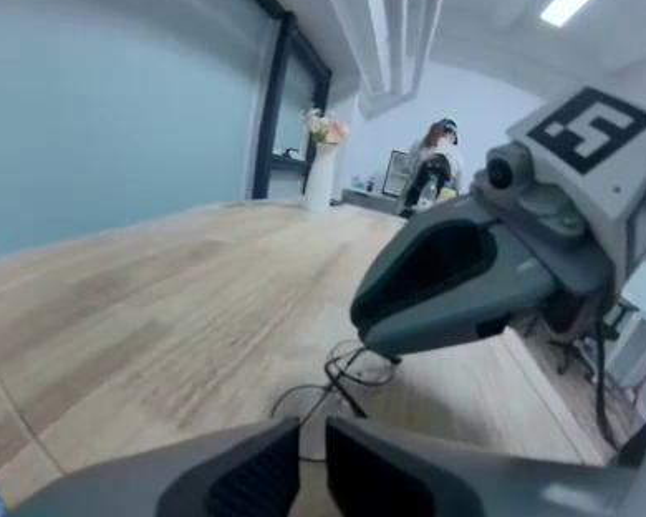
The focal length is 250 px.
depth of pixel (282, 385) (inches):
6.3
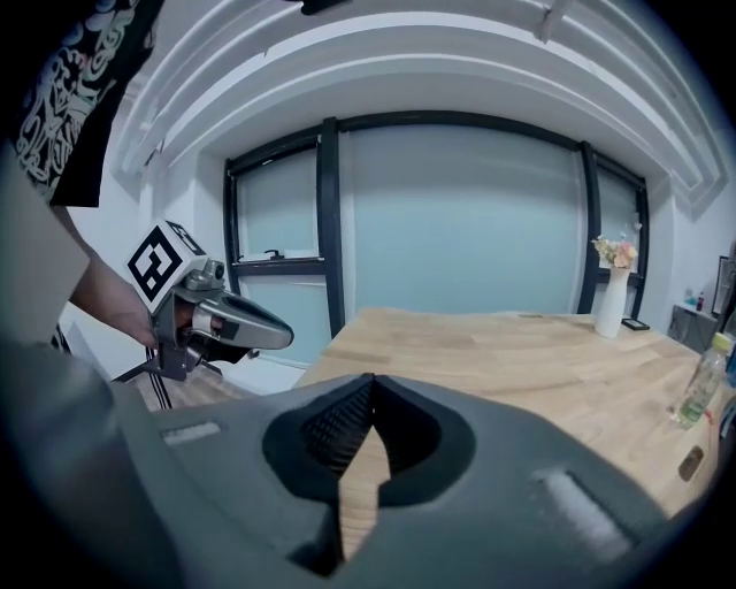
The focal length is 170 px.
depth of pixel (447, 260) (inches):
37.5
